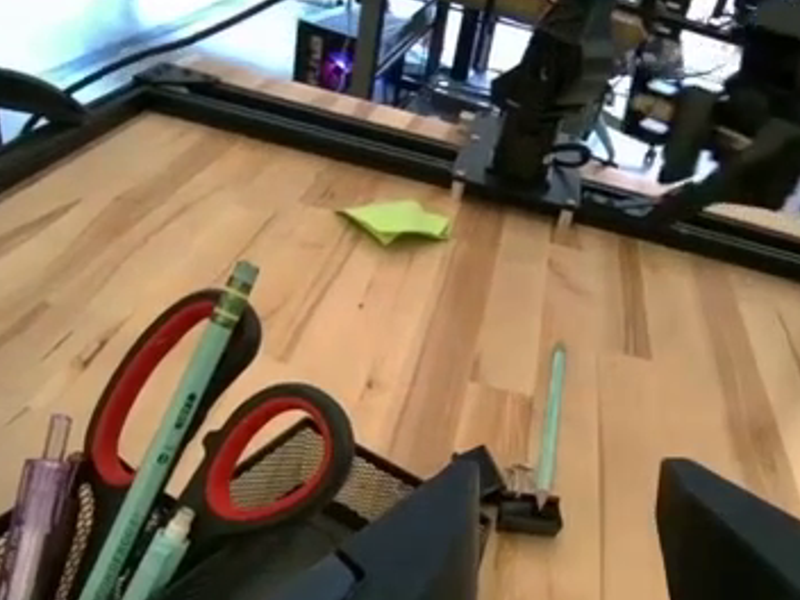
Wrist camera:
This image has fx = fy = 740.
So that the arms' paths don't cross, which object should the left-hand arm in the image handle, the purple pen @ x=44, y=487 or the scissors @ x=226, y=519?
the purple pen
If this photo were printed across a two-page spread, which page would the purple pen @ x=44, y=487 be on, left or right?
left
Splitting the image down the middle, would the right piece hold less or more of the scissors @ x=226, y=519 than the left piece?
less
Suppose the image is cut in two down the middle and only the right piece is saved. Is the light-green pen @ x=162, y=453 in the saved piece?
no
